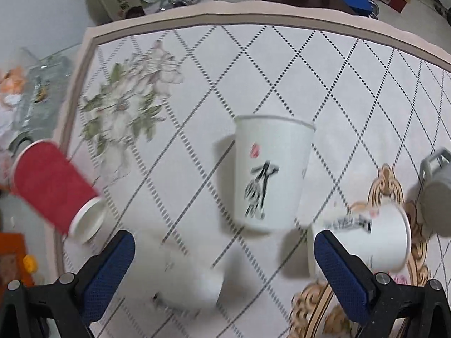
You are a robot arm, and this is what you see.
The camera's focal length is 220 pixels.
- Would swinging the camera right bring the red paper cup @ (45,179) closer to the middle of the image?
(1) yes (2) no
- (2)
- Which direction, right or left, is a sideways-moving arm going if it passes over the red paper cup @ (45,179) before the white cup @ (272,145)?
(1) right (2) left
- (1)
